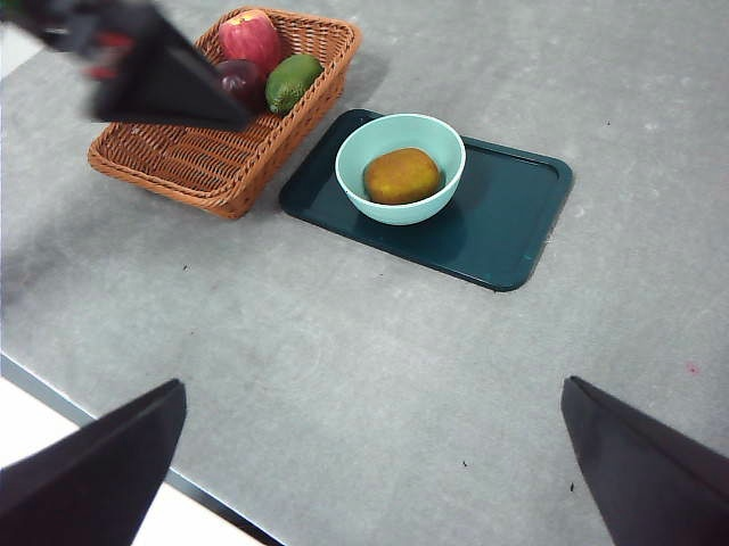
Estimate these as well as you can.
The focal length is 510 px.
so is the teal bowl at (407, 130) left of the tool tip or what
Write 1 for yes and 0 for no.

0

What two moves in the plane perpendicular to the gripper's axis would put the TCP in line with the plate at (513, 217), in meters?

0.132m right, 0.057m down.

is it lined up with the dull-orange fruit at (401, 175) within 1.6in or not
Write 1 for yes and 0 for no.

1

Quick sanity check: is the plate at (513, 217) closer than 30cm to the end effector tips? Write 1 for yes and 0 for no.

0

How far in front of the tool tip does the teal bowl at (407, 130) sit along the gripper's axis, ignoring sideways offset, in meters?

0.421m.

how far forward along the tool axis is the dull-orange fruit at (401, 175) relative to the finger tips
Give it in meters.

0.369m.

